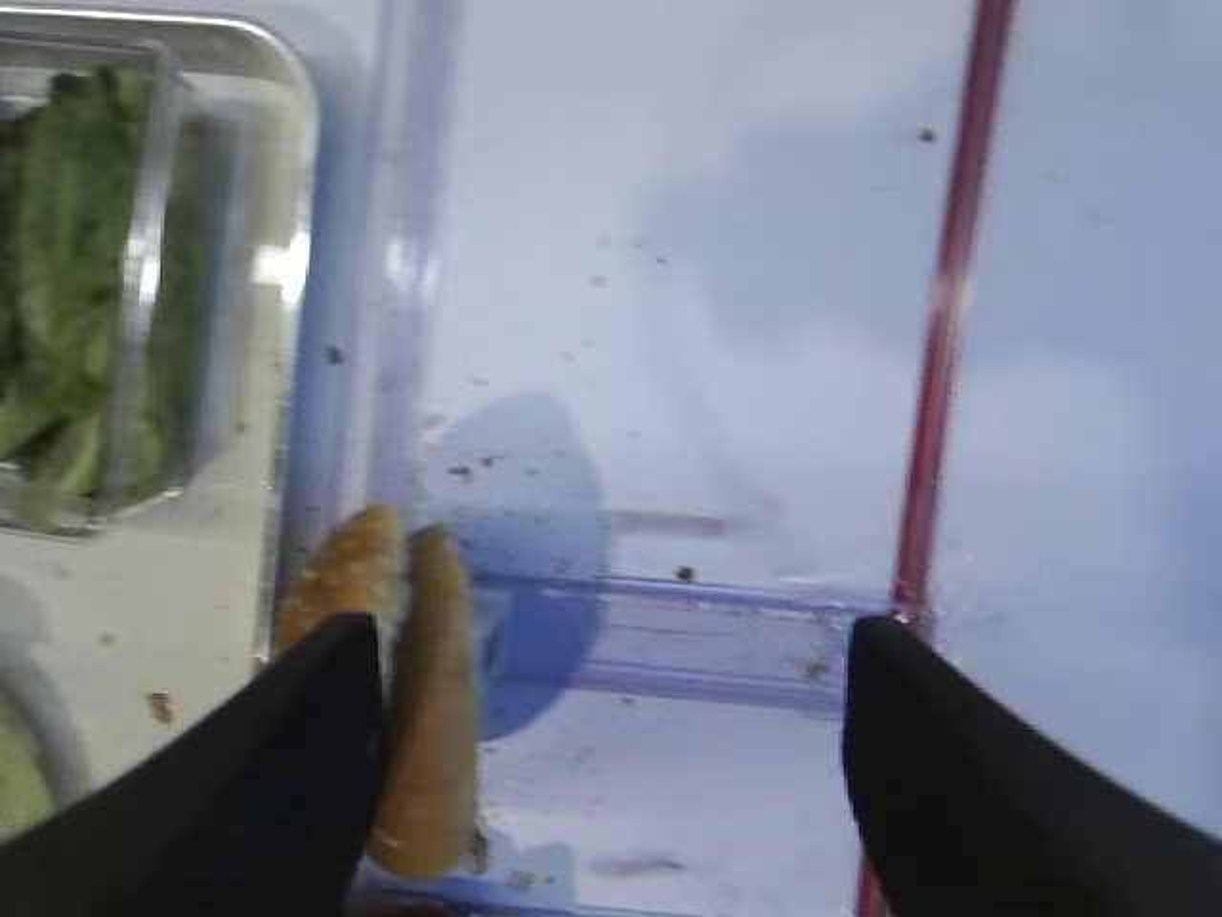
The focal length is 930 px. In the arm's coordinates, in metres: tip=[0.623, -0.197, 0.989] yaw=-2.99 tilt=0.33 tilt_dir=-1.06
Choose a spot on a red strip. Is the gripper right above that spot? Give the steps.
Red strip: at (982, 81)
Spot straight below the gripper: (677, 495)
Offset right in the image ≈ 0.089 m
Offset up in the image ≈ 0.127 m
Image right, in the arm's axes = (cos(yaw), sin(yaw)) = (cos(-2.99), sin(-2.99)) = (-0.989, -0.151)
Image up, in the arm's axes = (-sin(yaw), cos(yaw)) = (0.151, -0.989)
Move = offset right × image right + offset up × image up = 0.089 × (-0.989, -0.151) + 0.127 × (0.151, -0.989) = (-0.069, -0.139) m
Goal = tip + move = (0.623, -0.197) + (-0.069, -0.139) = (0.554, -0.336) m
Distance to move = √((-0.069)² + (-0.139)²) = 0.155 m
Lined up (within 0.02 m)? 0.155 ≥ 0.02, so no
